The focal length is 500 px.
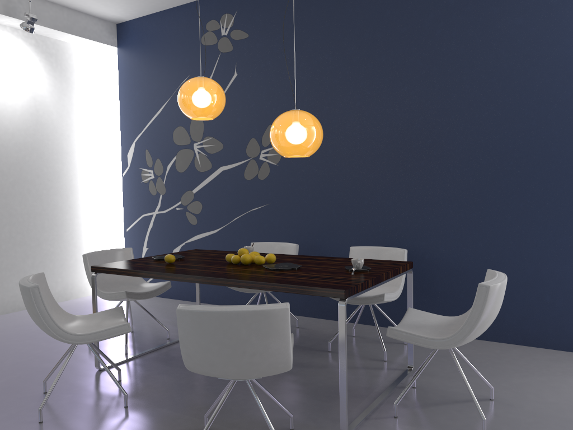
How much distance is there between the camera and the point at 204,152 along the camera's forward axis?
573 cm

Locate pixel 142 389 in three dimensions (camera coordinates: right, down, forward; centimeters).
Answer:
(-95, 116, 330)

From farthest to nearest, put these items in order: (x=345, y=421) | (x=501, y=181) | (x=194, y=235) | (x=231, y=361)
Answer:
(x=194, y=235)
(x=501, y=181)
(x=345, y=421)
(x=231, y=361)

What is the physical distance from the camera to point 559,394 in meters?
3.09

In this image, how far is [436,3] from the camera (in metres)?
4.27

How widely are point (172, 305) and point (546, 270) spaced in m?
3.89

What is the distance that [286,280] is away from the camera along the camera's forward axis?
2879mm

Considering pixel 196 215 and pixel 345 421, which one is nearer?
pixel 345 421

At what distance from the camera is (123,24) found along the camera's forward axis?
6335 mm

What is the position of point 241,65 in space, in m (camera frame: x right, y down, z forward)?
(-0.49, -1.63, 5.39)

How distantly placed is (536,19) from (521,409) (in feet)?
9.49

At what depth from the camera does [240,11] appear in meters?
5.36

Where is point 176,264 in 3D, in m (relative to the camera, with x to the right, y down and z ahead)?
(-0.80, 0.36, 3.61)

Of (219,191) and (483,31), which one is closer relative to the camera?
(483,31)

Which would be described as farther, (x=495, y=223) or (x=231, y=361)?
(x=495, y=223)

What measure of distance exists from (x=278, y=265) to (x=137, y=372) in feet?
4.36

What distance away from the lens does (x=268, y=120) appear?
524 centimetres

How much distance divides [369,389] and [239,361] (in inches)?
53.6

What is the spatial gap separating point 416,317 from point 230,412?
50.2 inches

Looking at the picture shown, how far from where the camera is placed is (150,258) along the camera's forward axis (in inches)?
156

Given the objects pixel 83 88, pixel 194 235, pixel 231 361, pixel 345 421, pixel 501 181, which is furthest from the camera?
pixel 83 88

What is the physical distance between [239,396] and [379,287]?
60.5 inches

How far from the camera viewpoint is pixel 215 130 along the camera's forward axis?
5631 millimetres
